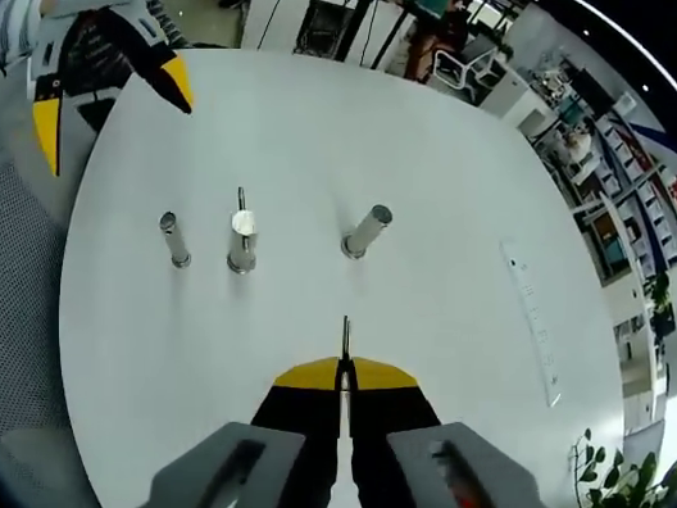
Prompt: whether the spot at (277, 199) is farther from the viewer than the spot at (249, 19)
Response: No.

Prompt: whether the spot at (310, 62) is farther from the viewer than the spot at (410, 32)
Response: No.

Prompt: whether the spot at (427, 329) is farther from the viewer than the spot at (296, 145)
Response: No.

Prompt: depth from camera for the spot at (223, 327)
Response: 0.197 metres.

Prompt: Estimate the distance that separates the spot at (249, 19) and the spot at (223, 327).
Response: 2.077 metres.

